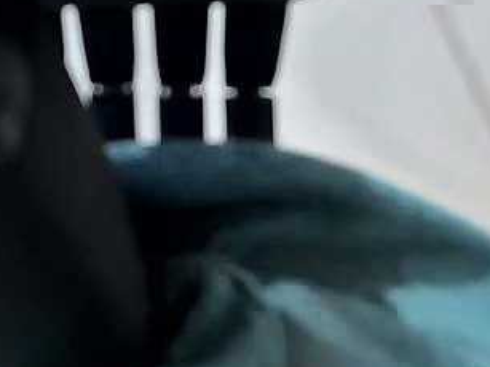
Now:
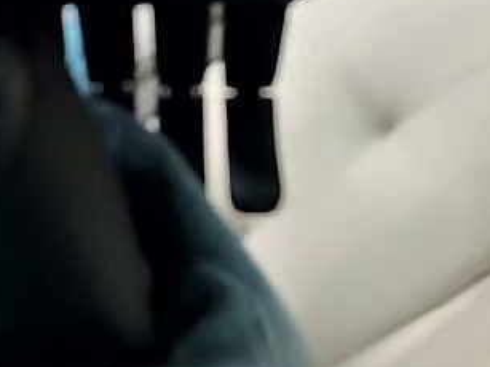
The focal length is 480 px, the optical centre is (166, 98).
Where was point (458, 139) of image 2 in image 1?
out of view
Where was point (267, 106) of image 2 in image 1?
on the gripper
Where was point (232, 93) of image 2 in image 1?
on the gripper
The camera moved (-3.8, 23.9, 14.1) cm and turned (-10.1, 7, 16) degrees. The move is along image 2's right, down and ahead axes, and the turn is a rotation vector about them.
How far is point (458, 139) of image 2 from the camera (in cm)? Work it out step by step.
Match in image 1: out of view, so can't triangulate
Estimated depth ≈ 46.7 cm
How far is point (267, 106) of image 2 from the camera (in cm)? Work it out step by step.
Match in image 1: it moves with the camera, so can't triangulate
Estimated depth ≈ 13.7 cm
